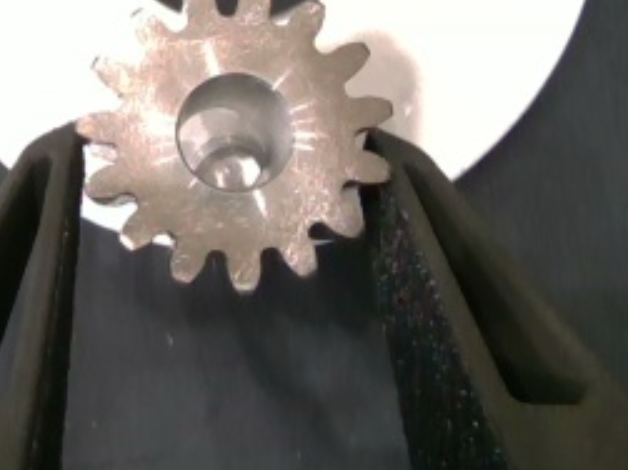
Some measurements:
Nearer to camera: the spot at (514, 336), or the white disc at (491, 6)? the spot at (514, 336)
